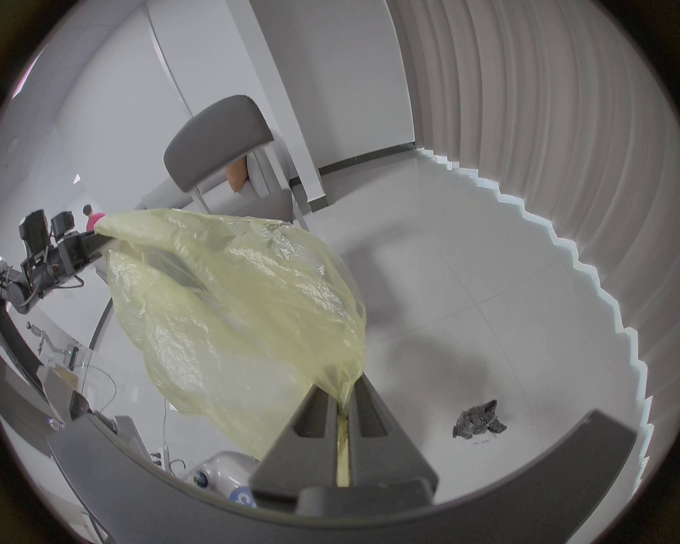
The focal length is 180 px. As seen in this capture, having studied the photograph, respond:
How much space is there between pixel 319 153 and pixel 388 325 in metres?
1.774

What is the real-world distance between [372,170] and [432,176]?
0.576 metres

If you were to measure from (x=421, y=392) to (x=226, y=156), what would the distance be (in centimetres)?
96.4

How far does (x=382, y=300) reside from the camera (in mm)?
707

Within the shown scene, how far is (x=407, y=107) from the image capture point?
1.396 m

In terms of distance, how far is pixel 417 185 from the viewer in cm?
122.1

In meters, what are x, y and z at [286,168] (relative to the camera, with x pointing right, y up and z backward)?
(-0.503, 0.980, -1.556)

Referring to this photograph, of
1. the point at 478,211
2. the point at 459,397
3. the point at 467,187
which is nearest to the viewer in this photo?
the point at 459,397

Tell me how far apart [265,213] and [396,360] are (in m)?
0.605

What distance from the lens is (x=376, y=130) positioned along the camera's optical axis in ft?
5.095

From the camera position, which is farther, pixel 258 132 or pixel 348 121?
pixel 348 121

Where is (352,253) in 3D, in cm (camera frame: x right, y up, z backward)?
(6.3, 9.8, -92.9)

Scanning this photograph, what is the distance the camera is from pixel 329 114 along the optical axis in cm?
139.9

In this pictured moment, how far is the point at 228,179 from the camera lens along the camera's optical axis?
3.175 ft

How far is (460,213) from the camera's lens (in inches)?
35.51

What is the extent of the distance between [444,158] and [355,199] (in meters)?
0.983

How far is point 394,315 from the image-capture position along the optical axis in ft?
2.135

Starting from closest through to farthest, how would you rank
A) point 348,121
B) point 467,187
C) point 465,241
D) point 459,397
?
point 459,397 → point 465,241 → point 467,187 → point 348,121

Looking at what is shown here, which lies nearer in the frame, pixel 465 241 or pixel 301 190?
pixel 465 241

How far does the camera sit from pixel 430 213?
3.188 feet

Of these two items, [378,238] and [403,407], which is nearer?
[403,407]

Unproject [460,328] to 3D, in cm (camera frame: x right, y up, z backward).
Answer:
(41.3, -19.3, -54.1)

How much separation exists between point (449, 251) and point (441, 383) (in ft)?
1.844
